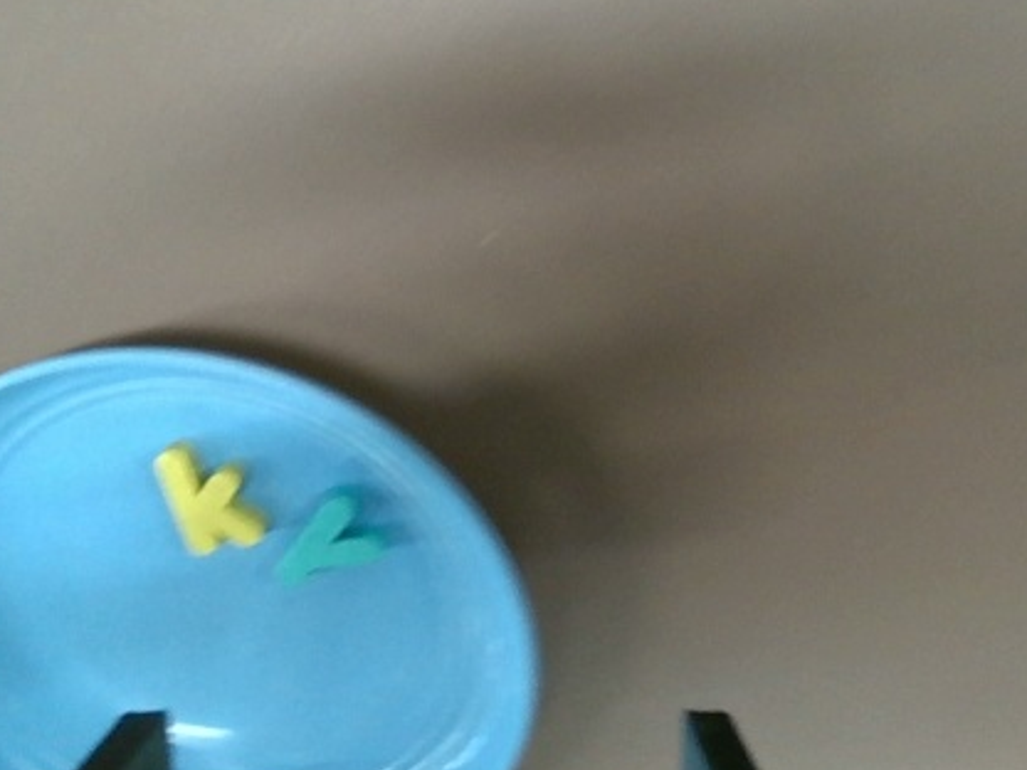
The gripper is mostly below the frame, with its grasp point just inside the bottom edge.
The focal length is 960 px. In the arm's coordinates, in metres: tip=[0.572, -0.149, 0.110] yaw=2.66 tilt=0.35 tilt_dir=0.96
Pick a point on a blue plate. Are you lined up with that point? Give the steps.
Blue plate: at (11, 618)
Going straight down, the gripper lands at: (469, 427)
Error right in the image ≈ -0.141 m
Error up in the image ≈ -0.060 m
Image right, in the arm's axes = (cos(yaw), sin(yaw)) = (cos(2.66), sin(2.66)) = (-0.886, 0.463)
Image up, in the arm's axes = (-sin(yaw), cos(yaw)) = (-0.463, -0.886)
Move = error right · image right + error up · image up = -0.141 · (-0.886, 0.463) + (-0.060) · (-0.463, -0.886) = (0.153, -0.012) m
Goal = tip + move = (0.572, -0.149) + (0.153, -0.012) = (0.725, -0.161) m
Distance to move = √(0.153² + (-0.012)²) = 0.153 m
Lined up (within 0.02 m)? 0.153 ≥ 0.02, so no
